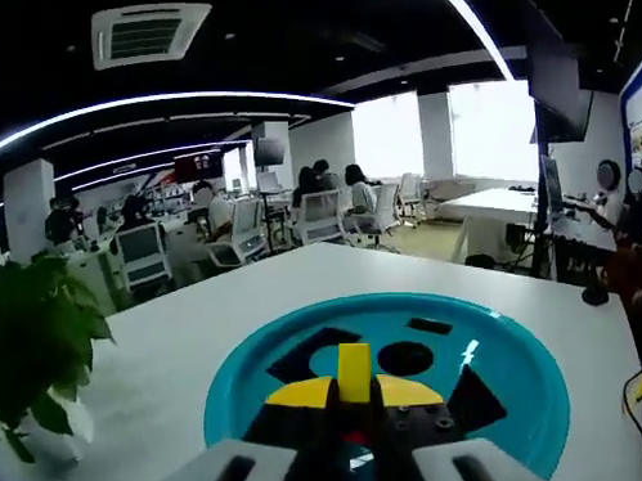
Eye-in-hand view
Q1. Find the true width of the small yellow block. Give it in centimetres.
A1. 1.5 cm

Q2. Can you tell how far the round teal lid is from the camera?
[1] 5.7 cm
[2] 2.6 cm
[3] 12.4 cm
A2. 3

Q3. What's the distance from my viewpoint to the small yellow block?
[1] 11.7 cm
[2] 7.7 cm
A3. 1

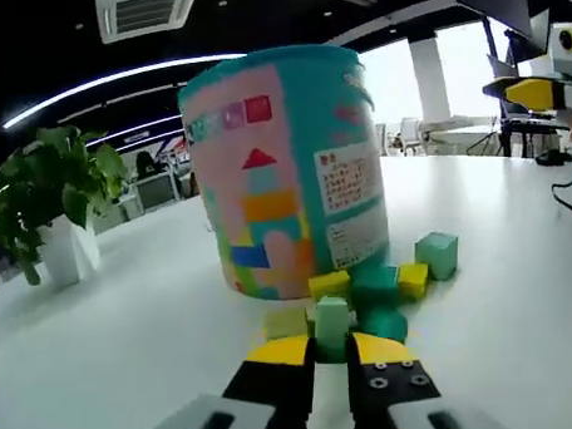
Q4. Find the true width of the long mint-green block.
[1] 15.8 cm
[2] 7.3 cm
[3] 3.4 cm
[4] 1.5 cm
A4. 4

Q5. Can you tell how far the long mint-green block is from the camera?
[1] 12.0 cm
[2] 24.5 cm
A5. 1

Q6. What's the distance from my viewpoint to the teal toy tub?
[1] 18.7 cm
[2] 9.5 cm
A6. 1

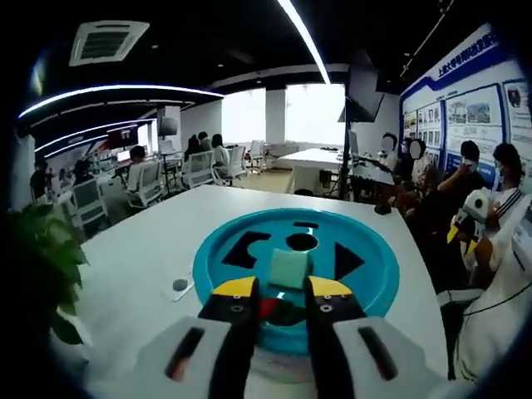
Q7. Find the true width of the green cube.
[1] 5.0 cm
[2] 2.8 cm
A7. 2

Q8. Can you tell how far the small grey disc is from the camera?
[1] 51.8 cm
[2] 32.8 cm
A8. 2

Q9. What's the distance from my viewpoint to the teal bucket lid?
[1] 12.3 cm
[2] 17.7 cm
A9. 1

